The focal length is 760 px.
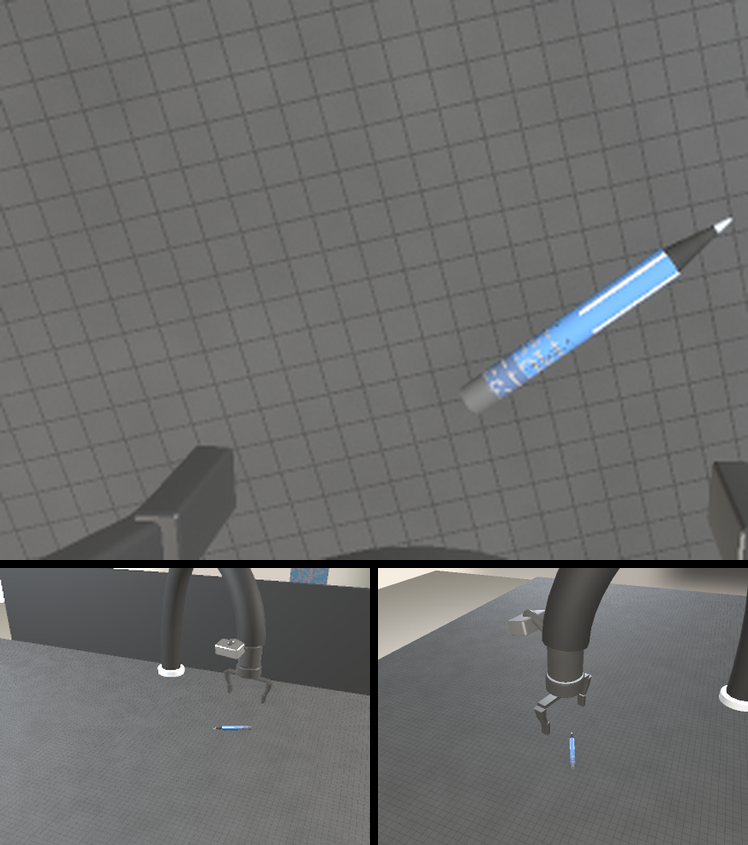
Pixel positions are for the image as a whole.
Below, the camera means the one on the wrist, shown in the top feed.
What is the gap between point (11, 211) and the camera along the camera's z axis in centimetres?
26.8

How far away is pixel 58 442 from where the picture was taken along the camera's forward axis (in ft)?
0.935

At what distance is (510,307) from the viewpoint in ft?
0.792

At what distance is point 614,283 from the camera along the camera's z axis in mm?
225

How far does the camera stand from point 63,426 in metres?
0.283

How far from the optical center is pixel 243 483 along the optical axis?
275 mm

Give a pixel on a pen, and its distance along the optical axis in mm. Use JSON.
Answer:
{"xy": [585, 320], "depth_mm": 227}

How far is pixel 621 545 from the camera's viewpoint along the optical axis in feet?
0.830

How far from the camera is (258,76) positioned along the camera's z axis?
0.241m
